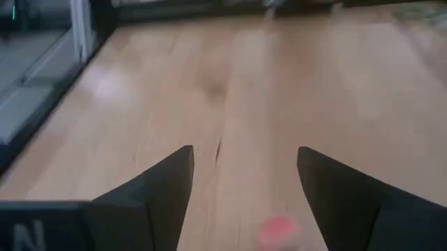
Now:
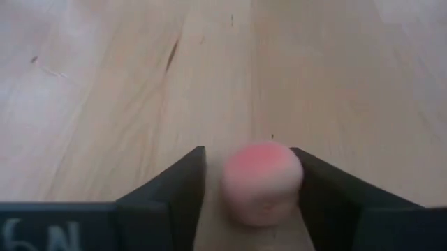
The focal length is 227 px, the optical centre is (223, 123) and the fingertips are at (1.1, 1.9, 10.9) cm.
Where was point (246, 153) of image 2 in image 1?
[270, 227]
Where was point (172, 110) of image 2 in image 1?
[222, 191]
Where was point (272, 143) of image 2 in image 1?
[285, 217]
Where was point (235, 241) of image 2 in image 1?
out of view
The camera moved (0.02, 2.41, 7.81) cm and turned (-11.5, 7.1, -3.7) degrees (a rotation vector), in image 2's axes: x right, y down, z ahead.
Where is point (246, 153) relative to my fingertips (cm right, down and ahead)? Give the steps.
Match in image 1: (270, 227)
Lens distortion: small, but the point shifts too little to triangulate reliably
Depth by eye ≈ 8.7 cm
Right of the camera = (x - centre x) * depth / focal length = (246 - 223) * 8.7 / 227 = 0.9 cm
Down from the camera = (y - centre y) * depth / focal length = (153 - 123) * 8.7 / 227 = 1.1 cm
From the fingertips = (right, down, depth) - fingertips = (0.9, 1.1, 8.7) - (1.1, 1.9, 10.9) = (-0.2, -0.8, -2.2) cm
Is that point where the fingertips would close? maybe
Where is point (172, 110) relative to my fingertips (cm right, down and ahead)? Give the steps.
Match in image 1: (222, 191)
Lens distortion: small
Without the rotation = (222, 191) rotated by (11.5, -7.1, 3.7) degrees = (191, 143)
Disparity in y = 143 - 110 = 33 px
Pixels from centre = 143 - 123 = 20 px
Depth = (focal length * move down - pixels from centre * move ahead) / disparity = (227 * 2.41 - 20 * 7.81) / 33 = (547.07 - 156.2) / 33 = 390.87 / 33 = 11.8 cm
Right of the camera = (x - centre x) * depth / focal length = (172 - 223) * 11.8 / 227 = -2.7 cm
Down from the camera = (y - centre y) * depth / focal length = (110 - 123) * 11.8 / 227 = -0.7 cm
From the fingertips = (right, down, depth) - fingertips = (-2.7, -0.7, 11.8) - (1.1, 1.9, 10.9) = (-3.8, -2.6, 0.9) cm
Is that point where the fingertips would close? no
